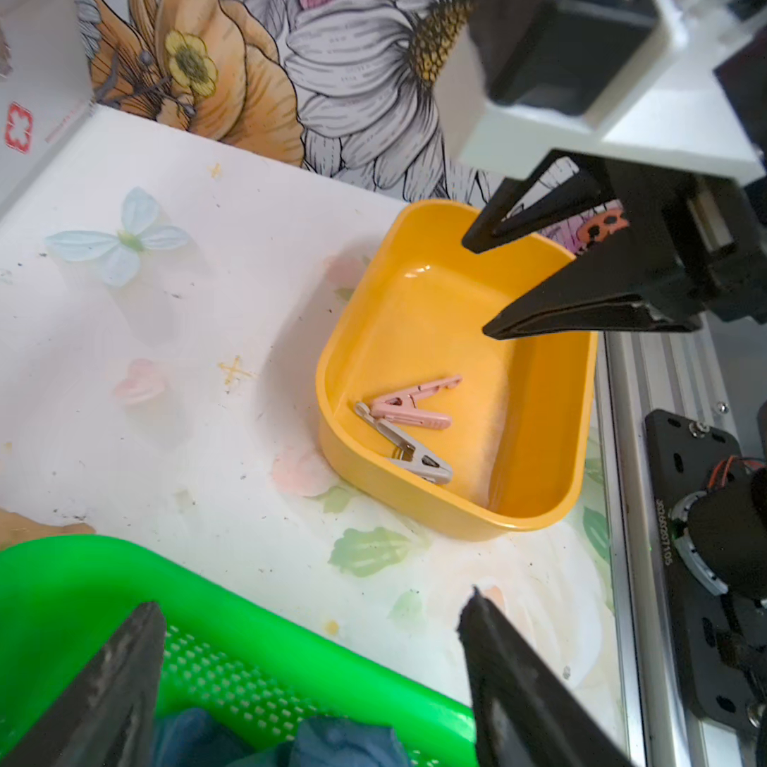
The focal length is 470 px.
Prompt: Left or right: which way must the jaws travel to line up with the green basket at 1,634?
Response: left

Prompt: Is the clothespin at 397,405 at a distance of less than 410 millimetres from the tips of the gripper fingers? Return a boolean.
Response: true

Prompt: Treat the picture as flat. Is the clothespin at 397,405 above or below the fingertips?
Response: above

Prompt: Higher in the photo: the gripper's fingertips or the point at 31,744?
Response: the gripper's fingertips

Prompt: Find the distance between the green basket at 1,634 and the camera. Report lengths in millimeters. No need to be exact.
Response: 183

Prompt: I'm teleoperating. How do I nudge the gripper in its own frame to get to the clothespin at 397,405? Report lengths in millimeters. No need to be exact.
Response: right 57; down 95; forward 233

